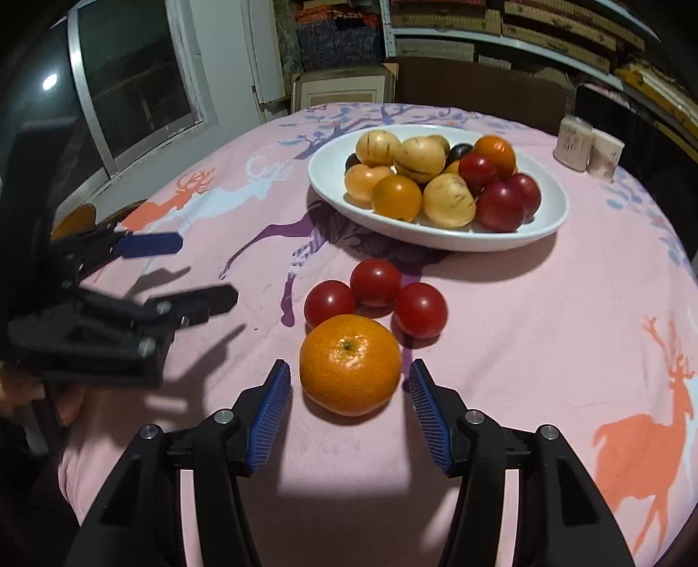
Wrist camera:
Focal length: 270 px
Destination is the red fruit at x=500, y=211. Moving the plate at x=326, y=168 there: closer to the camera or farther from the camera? closer
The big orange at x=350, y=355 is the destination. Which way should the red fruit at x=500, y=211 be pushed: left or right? left
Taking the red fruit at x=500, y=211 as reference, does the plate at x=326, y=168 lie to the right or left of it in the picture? left
